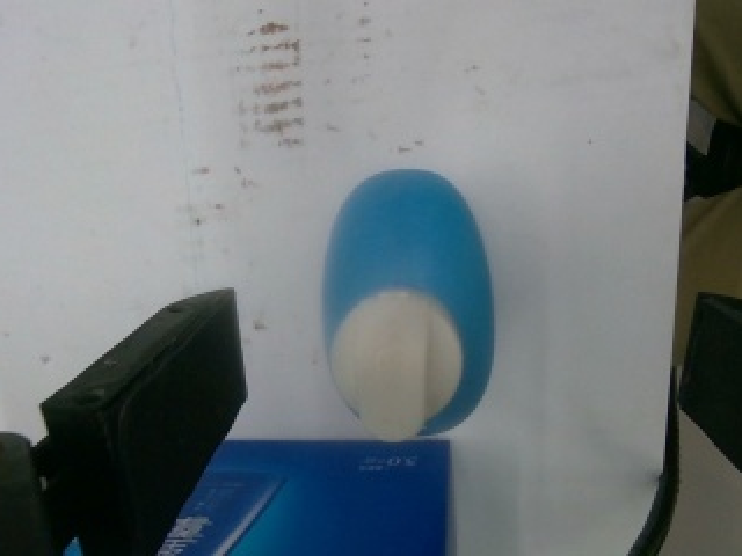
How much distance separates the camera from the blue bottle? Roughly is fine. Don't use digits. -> One hundred thirty-four millimetres.
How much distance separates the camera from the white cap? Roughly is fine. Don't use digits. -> One hundred nineteen millimetres.
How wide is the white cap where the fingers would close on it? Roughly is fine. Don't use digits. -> Thirty-two millimetres.
